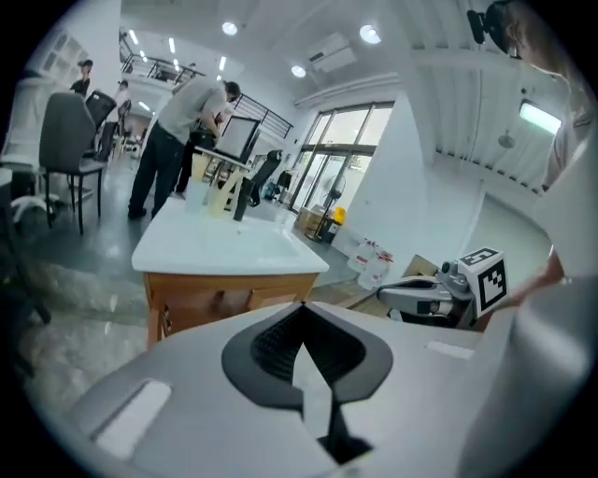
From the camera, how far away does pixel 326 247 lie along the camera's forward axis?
9.092 ft

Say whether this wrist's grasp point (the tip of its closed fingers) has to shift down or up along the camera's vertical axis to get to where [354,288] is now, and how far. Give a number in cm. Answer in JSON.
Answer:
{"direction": "down", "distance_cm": 60.8}

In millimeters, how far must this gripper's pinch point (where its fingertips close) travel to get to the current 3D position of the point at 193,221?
436

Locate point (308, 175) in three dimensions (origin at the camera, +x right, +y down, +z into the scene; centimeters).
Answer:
(40.8, -207.6, 442.0)

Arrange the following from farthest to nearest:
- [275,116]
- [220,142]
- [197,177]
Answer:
[275,116]
[220,142]
[197,177]

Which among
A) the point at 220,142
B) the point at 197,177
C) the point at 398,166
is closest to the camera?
the point at 197,177

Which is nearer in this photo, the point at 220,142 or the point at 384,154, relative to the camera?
the point at 220,142

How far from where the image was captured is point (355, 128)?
329.7 centimetres

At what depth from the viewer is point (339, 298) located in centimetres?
144.7

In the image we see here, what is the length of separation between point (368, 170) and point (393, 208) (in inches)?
40.97

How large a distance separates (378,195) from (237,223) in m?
2.912

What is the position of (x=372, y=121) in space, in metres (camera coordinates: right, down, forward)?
(2.048, -3.180, 2.936)

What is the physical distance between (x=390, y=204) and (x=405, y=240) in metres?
0.735

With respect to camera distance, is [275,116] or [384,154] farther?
[275,116]

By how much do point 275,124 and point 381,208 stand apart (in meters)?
4.783

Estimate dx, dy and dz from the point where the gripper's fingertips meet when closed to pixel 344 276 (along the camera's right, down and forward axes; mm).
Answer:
(643, 454, 1741)

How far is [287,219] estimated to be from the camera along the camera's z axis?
3510 mm

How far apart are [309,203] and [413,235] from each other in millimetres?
2927

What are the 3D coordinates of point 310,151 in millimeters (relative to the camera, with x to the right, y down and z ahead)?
(493, -3014, 4433)

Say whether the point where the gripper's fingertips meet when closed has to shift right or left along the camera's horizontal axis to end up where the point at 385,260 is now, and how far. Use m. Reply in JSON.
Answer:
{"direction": "right", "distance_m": 1.353}

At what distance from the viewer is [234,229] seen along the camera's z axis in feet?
1.587

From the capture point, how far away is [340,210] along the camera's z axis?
3148mm

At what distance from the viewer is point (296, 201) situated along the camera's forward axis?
4.683 m

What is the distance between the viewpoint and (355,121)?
330.6 centimetres

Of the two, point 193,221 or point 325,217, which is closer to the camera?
point 193,221

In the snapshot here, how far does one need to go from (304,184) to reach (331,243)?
2.385 m

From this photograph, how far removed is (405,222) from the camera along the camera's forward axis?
87.18 inches
